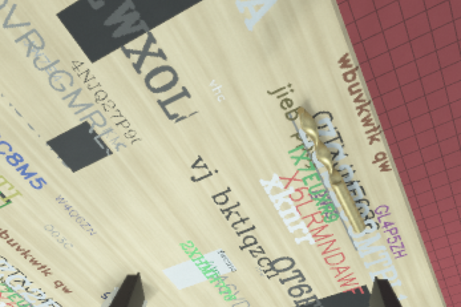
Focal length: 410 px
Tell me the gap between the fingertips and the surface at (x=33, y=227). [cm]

~15.8 centimeters

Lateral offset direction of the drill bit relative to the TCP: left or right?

right

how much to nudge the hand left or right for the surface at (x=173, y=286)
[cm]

left 5.3 centimeters

